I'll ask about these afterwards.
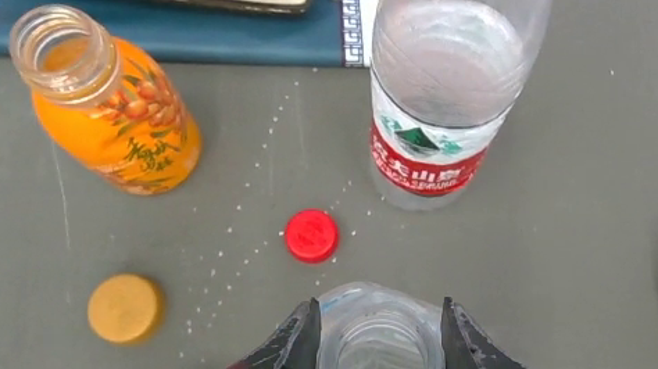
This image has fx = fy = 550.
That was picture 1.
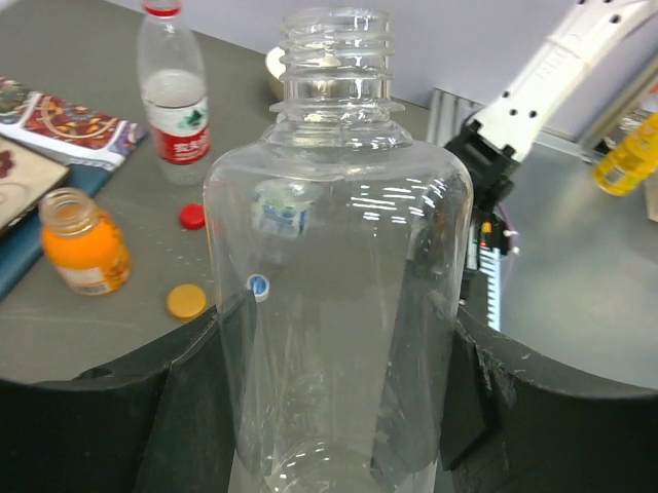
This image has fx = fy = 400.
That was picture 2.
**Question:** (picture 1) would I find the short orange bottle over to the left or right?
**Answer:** left

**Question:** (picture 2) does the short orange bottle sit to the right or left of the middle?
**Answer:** left

